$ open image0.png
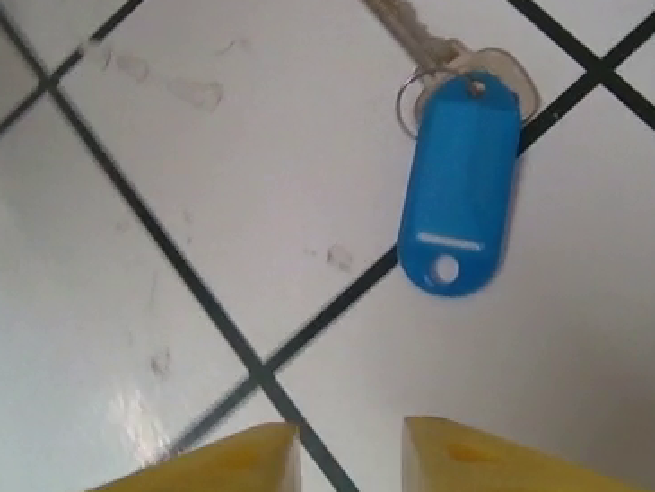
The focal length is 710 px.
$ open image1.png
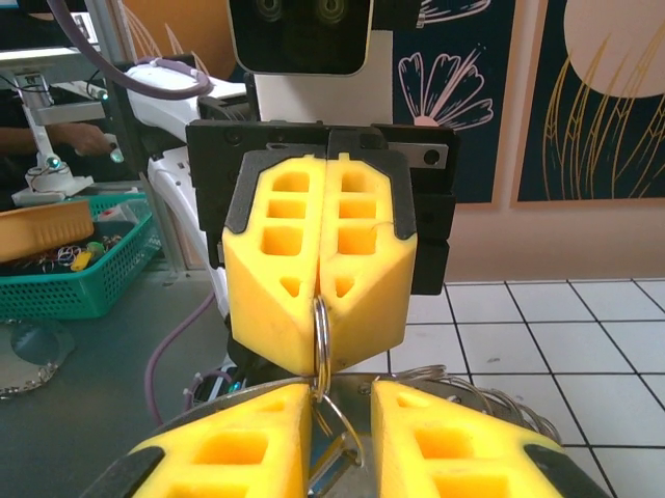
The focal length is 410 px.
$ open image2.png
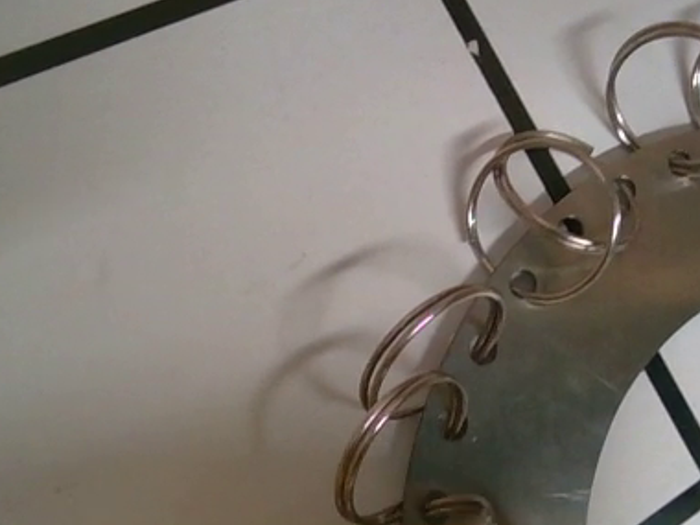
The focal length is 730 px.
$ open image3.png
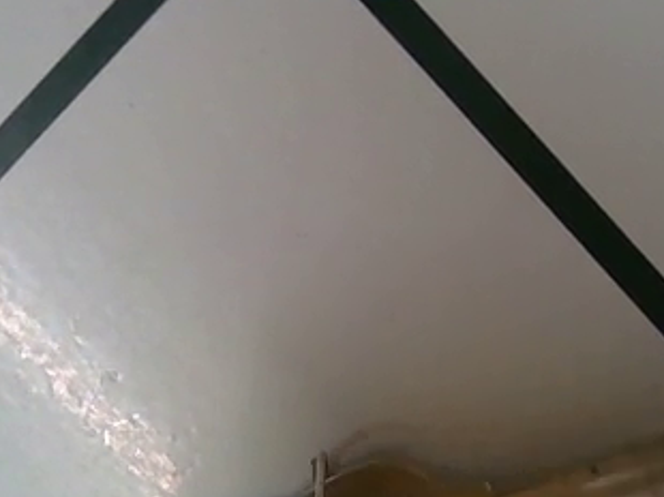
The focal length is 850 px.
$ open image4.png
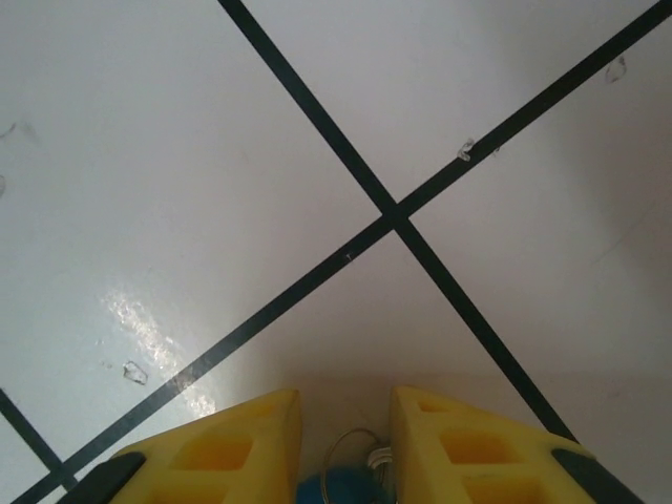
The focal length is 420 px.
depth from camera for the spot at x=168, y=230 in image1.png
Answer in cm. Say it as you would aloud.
Seventy-five centimetres.
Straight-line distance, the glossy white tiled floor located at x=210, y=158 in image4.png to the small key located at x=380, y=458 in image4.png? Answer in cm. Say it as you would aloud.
Eight centimetres.
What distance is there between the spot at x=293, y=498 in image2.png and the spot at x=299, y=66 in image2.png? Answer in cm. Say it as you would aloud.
Six centimetres.
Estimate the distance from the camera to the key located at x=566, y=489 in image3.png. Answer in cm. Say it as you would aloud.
Ten centimetres.
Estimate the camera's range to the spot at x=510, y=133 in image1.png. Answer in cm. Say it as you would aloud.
Sixty-five centimetres.
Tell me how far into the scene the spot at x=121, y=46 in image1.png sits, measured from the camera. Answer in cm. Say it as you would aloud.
Sixty-one centimetres.
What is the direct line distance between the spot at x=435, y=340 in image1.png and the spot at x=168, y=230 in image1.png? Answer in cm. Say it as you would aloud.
Fifty-one centimetres.
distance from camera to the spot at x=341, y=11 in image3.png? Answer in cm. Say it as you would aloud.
Nine centimetres.
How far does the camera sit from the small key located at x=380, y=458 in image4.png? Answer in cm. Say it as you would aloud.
Ten centimetres.
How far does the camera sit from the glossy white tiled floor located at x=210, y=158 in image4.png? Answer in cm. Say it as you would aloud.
Nine centimetres.
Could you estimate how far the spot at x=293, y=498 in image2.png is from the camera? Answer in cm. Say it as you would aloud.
Ten centimetres.
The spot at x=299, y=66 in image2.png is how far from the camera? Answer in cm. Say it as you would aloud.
Eleven centimetres.
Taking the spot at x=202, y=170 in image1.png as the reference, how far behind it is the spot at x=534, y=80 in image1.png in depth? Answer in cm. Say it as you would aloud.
Forty-six centimetres.
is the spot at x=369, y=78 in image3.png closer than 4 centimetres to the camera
No.
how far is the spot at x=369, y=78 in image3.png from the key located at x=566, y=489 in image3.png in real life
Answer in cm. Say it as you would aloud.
Five centimetres.
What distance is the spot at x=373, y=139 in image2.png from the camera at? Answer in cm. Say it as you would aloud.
Eleven centimetres.
